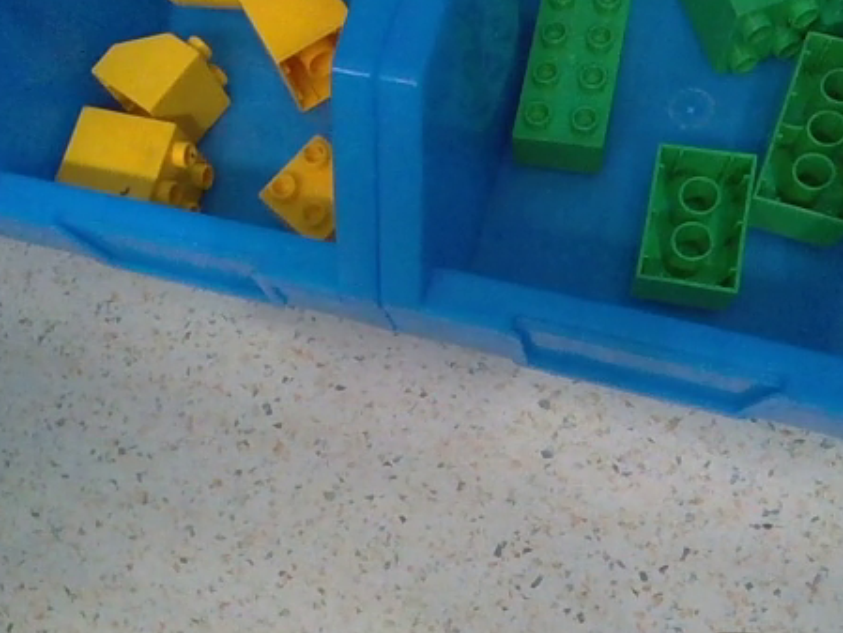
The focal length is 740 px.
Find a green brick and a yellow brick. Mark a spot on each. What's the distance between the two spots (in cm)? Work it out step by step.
Green brick: at (566, 102), depth ≈ 25.6 cm
Yellow brick: at (295, 8), depth ≈ 26.4 cm
Gap in the image plane ≈ 10.3 cm
Depth gap = 26.4 − 25.6 = 0.8 cm
Distance = √(gap in the image plane² + depth gap²) = √(10.3² + 0.8²) = 10.3 cm
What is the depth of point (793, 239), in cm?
25.3
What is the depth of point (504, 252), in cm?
26.7
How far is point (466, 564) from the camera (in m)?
0.250
